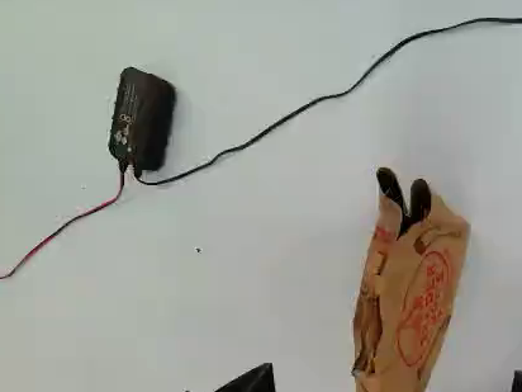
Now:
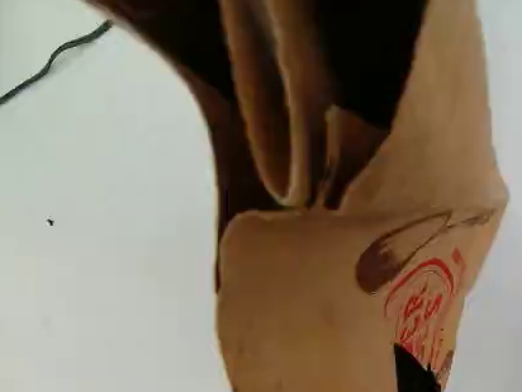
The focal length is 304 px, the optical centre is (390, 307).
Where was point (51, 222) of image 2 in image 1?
[198, 250]
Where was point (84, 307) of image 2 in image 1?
[209, 304]
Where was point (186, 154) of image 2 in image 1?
[291, 213]
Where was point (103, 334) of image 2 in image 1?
[217, 323]
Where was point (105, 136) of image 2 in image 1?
[244, 201]
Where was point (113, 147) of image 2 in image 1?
[247, 208]
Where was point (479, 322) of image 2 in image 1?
[466, 319]
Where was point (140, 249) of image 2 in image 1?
[253, 268]
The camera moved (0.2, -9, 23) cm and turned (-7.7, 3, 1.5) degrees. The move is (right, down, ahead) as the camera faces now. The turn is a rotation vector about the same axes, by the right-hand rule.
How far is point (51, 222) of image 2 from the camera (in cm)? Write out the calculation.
Match in image 1: (198, 250)
Lens distortion: too large to triangulate
Estimated depth ~ 41.6 cm
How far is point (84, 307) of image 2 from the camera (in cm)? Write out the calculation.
Match in image 1: (209, 304)
Lens distortion: too large to triangulate
Estimated depth ~ 45.8 cm
